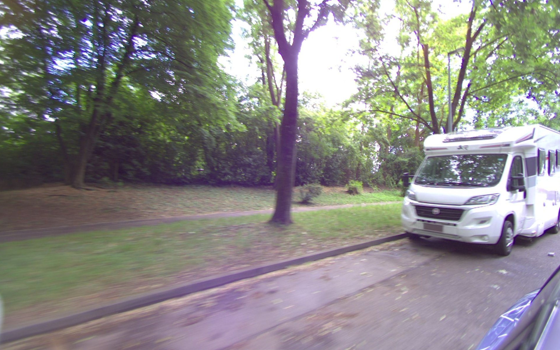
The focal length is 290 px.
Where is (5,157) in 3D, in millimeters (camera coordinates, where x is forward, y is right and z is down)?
(13237, -12646, -764)

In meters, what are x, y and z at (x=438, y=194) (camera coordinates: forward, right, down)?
(6.22, 3.36, 0.39)

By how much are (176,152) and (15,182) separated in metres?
7.15

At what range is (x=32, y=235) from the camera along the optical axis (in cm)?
721

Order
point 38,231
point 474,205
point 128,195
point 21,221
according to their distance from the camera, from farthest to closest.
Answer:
point 128,195, point 21,221, point 38,231, point 474,205

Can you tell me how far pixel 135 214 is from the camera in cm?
1071

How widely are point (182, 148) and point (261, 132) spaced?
185 inches

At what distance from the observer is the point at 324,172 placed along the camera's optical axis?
22894 mm

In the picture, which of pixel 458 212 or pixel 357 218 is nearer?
pixel 458 212

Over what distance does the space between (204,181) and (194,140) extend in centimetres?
255

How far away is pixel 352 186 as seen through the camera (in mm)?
20325

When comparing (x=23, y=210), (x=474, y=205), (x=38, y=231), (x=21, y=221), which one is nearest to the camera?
(x=474, y=205)

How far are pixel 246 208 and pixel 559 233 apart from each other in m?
10.5

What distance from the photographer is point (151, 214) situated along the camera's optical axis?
35.5ft

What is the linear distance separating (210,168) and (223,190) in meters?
1.83

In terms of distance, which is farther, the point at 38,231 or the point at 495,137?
the point at 38,231

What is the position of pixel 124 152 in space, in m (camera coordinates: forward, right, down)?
(16.88, -9.12, -1.29)

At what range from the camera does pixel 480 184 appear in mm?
5968

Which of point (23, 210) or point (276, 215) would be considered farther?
point (23, 210)

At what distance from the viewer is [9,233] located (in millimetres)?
7422

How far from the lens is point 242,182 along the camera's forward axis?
18671 millimetres

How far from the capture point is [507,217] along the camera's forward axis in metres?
6.18

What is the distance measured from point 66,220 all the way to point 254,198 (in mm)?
8254
